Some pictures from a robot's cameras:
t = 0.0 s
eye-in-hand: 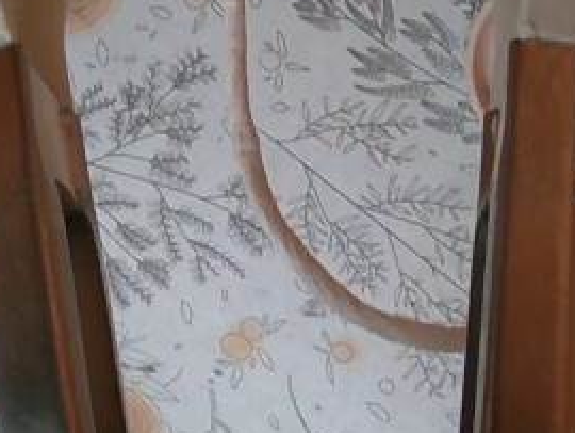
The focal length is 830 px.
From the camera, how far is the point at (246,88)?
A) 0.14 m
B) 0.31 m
B) 0.31 m
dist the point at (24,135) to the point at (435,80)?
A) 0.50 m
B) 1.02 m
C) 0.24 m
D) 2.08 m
C) 0.24 m
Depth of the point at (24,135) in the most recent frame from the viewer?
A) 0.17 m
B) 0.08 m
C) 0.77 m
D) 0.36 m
B) 0.08 m
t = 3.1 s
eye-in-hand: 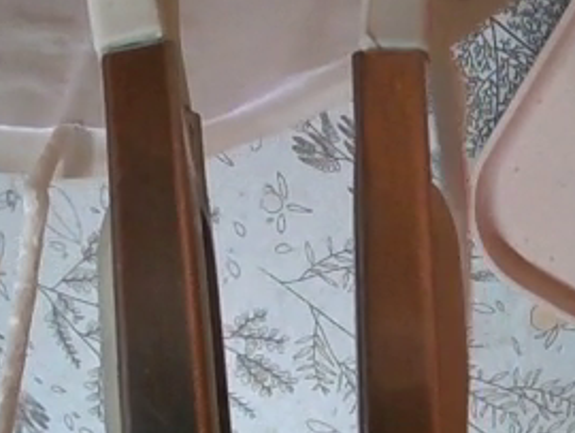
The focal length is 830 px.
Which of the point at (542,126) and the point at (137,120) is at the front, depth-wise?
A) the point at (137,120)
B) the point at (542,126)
A) the point at (137,120)
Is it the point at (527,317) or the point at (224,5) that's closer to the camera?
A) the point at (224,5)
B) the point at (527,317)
A) the point at (224,5)
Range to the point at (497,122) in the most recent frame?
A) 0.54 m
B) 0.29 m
B) 0.29 m
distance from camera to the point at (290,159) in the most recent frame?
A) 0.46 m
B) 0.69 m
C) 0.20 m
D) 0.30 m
D) 0.30 m
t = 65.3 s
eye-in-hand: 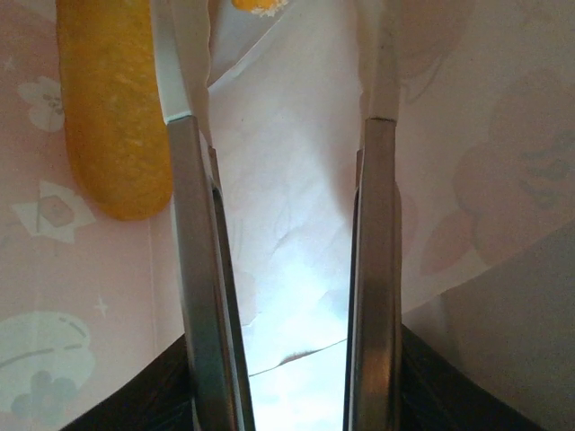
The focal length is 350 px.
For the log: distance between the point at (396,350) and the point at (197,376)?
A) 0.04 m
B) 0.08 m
A) 0.04 m
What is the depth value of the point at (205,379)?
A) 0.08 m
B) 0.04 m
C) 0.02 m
A) 0.08 m
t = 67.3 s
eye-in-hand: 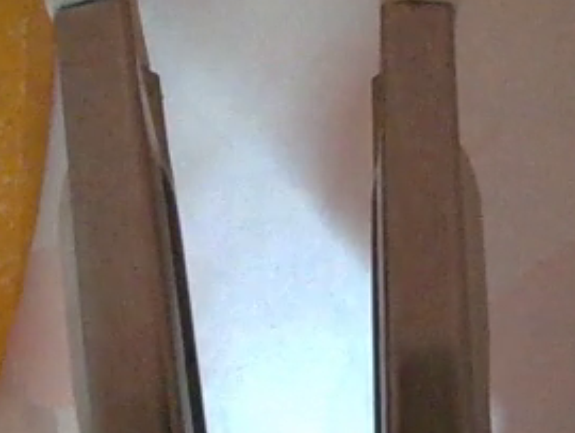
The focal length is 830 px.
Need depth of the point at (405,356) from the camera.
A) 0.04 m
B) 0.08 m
B) 0.08 m
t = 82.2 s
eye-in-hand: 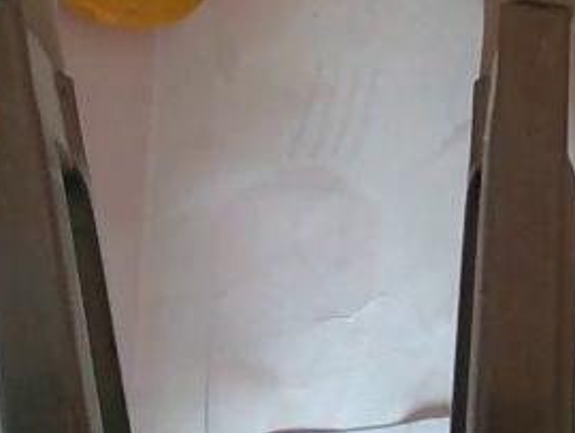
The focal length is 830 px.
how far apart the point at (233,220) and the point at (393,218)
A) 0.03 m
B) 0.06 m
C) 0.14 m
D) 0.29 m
B) 0.06 m
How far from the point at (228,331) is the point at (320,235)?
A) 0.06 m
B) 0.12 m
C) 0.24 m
A) 0.06 m
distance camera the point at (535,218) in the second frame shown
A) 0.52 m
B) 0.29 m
B) 0.29 m
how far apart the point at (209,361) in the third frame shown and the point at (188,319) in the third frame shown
0.01 m
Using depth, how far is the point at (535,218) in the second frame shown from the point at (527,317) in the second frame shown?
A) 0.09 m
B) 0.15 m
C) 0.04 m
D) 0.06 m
C) 0.04 m
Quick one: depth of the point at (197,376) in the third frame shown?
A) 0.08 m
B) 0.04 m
A) 0.08 m
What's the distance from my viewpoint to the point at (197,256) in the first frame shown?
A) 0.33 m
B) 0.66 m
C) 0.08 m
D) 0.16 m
A) 0.33 m
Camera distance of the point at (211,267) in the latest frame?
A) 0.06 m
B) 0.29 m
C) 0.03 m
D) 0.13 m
B) 0.29 m
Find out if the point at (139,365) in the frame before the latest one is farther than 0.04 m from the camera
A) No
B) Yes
B) Yes
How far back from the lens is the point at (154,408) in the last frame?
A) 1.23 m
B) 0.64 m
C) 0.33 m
C) 0.33 m
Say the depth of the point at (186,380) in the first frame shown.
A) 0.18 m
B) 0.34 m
B) 0.34 m
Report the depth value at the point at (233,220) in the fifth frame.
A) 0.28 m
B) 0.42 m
A) 0.28 m
